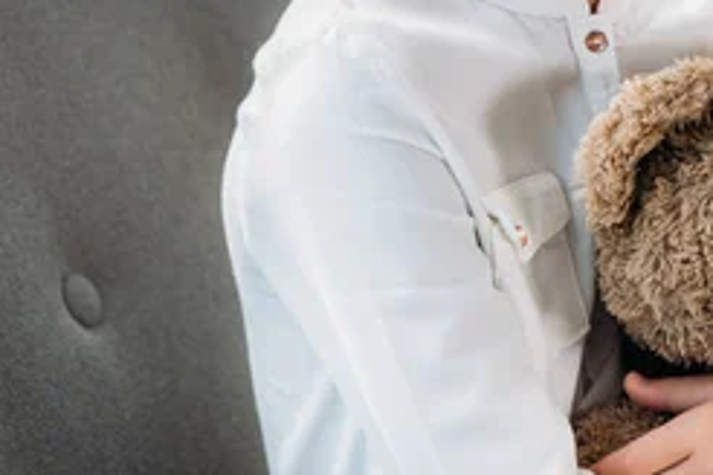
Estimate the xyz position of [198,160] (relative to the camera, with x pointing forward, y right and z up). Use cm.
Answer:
(127, -10, 5)

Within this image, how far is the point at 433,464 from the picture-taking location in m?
0.89

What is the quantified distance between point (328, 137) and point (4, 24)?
34 centimetres

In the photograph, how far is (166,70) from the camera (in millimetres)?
1268

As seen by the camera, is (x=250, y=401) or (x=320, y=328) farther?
(x=250, y=401)

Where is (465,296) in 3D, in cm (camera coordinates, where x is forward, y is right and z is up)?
(89, 5, -3)

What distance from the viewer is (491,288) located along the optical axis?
2.97 feet

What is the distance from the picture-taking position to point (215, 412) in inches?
48.6

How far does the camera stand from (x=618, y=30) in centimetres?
105

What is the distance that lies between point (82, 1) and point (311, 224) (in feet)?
1.27

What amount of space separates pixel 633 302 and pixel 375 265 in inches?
5.0

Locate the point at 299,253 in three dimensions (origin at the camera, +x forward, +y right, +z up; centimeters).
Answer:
(92, -3, -1)

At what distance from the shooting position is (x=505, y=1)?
100 centimetres

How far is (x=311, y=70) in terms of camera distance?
36.5 inches

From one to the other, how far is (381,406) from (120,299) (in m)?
0.34

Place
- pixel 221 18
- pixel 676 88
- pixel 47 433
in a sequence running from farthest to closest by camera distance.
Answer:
pixel 221 18 > pixel 47 433 > pixel 676 88

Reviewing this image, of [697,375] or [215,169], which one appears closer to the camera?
[697,375]

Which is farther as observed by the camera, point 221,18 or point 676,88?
point 221,18

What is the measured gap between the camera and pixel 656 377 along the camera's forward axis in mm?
974

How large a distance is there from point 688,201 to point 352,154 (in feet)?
0.51

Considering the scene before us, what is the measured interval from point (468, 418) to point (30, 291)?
13.5 inches

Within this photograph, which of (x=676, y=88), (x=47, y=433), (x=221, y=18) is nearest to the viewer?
(x=676, y=88)

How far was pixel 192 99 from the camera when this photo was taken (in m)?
1.28
